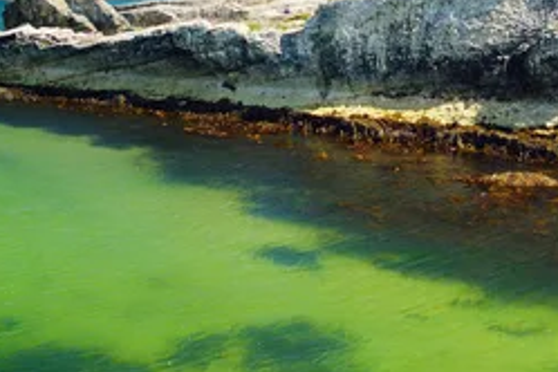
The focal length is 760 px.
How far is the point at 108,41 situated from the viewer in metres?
45.2

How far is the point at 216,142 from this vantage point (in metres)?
34.7

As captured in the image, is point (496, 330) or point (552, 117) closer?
point (496, 330)

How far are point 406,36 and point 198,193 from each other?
49.9 ft

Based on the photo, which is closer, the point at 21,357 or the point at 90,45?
the point at 21,357

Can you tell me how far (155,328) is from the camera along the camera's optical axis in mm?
15433

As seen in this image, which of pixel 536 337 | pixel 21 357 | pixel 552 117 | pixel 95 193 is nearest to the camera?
pixel 21 357

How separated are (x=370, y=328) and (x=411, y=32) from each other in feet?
75.3

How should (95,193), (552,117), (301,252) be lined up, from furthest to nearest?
(552,117)
(95,193)
(301,252)

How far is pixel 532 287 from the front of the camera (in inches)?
742

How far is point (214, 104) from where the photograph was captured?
41.3m

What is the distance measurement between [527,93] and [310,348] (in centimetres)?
2247

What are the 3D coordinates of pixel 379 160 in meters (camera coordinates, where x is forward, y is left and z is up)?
(31.47, -3.83, 1.03)

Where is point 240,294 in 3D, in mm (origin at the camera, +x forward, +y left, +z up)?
(17576, 913, -2480)

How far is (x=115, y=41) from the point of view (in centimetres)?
4470

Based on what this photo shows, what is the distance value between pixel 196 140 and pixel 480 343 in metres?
21.4

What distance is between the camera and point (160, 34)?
42447 mm

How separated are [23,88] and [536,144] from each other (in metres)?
31.2

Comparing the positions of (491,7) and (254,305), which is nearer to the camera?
(254,305)

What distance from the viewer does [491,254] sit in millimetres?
21008

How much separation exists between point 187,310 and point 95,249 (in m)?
4.56

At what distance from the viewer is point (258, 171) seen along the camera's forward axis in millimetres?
29498

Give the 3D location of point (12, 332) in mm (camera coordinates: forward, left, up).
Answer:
(14716, 5351, -2969)
